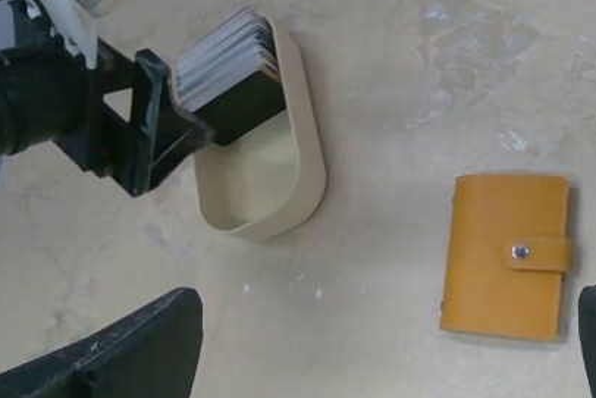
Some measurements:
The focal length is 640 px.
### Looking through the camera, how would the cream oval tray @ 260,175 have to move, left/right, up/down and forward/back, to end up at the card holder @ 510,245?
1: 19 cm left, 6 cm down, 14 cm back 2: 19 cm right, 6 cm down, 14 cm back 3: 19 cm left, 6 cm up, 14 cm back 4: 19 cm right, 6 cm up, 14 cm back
2

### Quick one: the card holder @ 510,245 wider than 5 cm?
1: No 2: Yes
2

